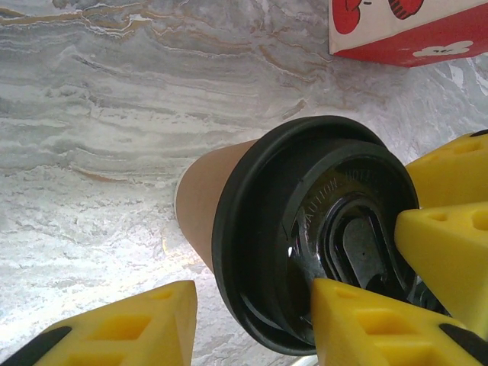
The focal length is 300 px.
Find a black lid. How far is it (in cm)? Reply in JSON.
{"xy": [313, 201], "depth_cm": 9.2}
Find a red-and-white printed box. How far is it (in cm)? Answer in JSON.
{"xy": [407, 33], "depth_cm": 18.3}
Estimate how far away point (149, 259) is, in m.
0.174
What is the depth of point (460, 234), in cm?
8.5
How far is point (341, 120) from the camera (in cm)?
10.6
